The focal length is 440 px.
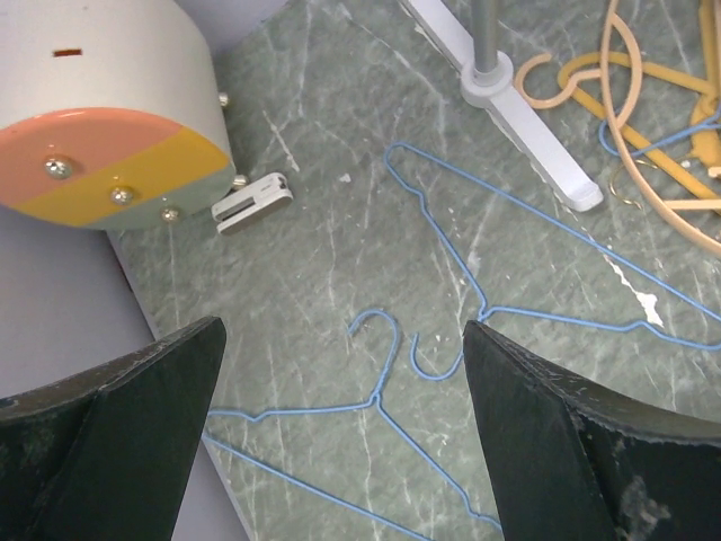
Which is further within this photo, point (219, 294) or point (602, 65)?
point (219, 294)

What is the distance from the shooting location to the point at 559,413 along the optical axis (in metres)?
0.083

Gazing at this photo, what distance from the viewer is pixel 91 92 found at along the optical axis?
1.179ft

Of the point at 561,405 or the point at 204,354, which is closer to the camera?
the point at 561,405

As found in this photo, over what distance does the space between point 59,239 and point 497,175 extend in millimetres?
566

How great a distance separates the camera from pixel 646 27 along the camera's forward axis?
47.4cm

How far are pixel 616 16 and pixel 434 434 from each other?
0.491m

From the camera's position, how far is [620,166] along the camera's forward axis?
0.460 metres

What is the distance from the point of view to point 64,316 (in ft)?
1.692

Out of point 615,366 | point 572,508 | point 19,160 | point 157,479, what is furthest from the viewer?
point 615,366

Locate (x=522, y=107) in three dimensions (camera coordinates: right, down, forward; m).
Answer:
(0.177, -0.181, 0.478)

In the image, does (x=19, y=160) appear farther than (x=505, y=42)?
No

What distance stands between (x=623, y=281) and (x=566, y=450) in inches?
17.09

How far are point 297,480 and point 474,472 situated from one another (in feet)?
0.660

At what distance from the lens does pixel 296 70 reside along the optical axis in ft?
1.924

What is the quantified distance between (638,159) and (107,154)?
0.529 metres

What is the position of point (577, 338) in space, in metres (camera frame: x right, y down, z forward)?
(0.225, 0.067, 0.452)

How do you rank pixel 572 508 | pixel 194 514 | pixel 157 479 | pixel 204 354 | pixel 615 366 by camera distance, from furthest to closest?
pixel 194 514 > pixel 615 366 > pixel 204 354 > pixel 157 479 > pixel 572 508

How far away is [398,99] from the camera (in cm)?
54.1

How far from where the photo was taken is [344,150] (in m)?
0.552

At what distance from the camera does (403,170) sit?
0.527m

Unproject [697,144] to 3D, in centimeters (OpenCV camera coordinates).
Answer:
(34.2, -13.0, 44.1)

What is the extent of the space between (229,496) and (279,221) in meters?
0.345
